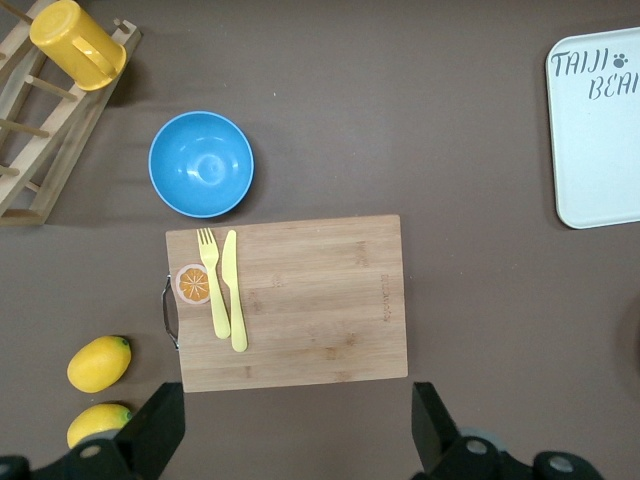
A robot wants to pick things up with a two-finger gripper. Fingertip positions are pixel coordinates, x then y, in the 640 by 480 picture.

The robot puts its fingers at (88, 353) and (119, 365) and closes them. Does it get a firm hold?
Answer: No

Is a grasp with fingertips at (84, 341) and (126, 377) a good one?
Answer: Yes

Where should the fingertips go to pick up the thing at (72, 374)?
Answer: [[85, 337], [122, 385]]

